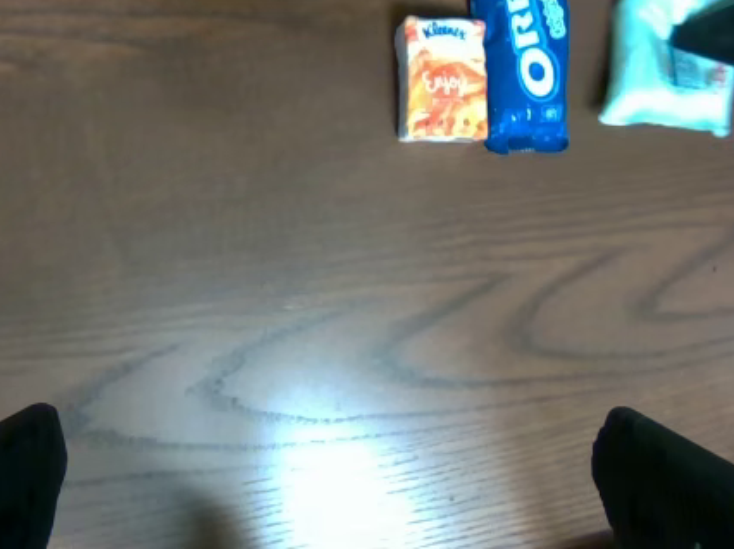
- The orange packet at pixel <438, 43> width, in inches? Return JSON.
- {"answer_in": 2.2}
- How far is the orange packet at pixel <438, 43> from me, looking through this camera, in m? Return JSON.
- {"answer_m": 0.337}
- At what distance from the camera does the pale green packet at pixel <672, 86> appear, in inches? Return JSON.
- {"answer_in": 14.5}
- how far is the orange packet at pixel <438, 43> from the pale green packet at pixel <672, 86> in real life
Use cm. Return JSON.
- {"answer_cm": 16.7}
